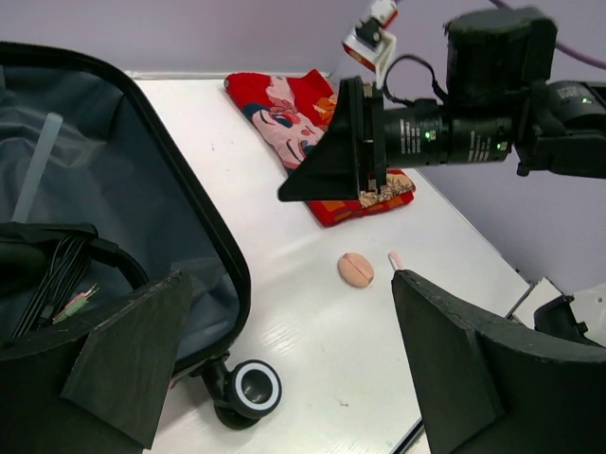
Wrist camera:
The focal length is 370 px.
- What's the camera depth reading for point (x=30, y=139)?
A. 985 mm B. 451 mm
- B
- What is the depth value of point (x=429, y=141)?
A. 574 mm B. 313 mm
- B
- does the camera sit more than 100 mm from point (x=369, y=46)
A. No B. Yes
- B
